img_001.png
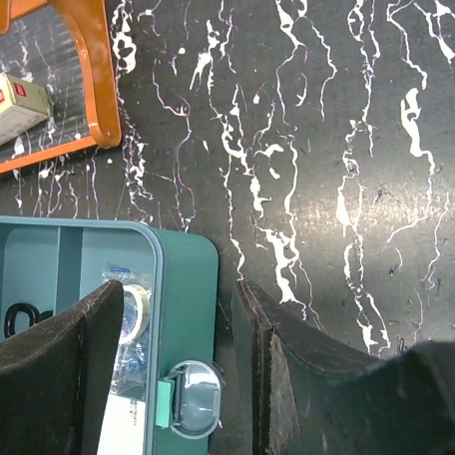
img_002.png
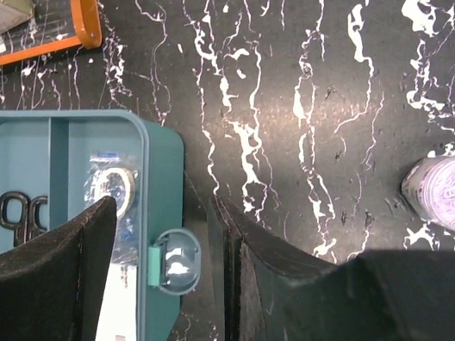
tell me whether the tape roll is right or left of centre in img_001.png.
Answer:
left
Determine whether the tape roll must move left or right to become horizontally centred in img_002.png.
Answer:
right
